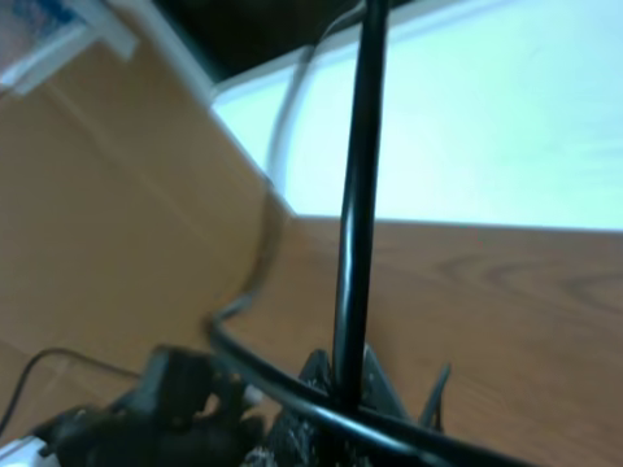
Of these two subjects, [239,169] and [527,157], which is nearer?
[527,157]

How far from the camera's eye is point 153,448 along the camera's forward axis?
360mm

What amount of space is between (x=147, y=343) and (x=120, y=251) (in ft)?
0.68

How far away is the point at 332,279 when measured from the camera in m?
0.85

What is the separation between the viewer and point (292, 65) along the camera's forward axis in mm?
737

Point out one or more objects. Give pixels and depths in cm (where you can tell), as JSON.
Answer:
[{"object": "cardboard wall", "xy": [62, 222], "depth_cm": 79.6}, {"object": "thick black cable", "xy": [361, 195]}]

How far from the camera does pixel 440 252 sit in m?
0.74

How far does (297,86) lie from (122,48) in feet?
1.18

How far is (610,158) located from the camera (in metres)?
0.49

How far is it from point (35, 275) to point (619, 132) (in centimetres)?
92.6

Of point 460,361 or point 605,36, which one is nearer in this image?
point 605,36

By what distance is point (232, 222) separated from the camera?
1019 mm

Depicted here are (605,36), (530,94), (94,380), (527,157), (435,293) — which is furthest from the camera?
(94,380)

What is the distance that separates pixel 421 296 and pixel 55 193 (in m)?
0.68

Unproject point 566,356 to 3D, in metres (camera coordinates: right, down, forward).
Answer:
(0.310, 0.149, 0.494)

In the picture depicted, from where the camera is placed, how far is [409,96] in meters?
0.61

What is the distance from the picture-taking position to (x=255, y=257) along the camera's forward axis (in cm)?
106.5

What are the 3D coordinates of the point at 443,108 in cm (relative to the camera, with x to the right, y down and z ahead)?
(18.7, -17.8, 58.7)
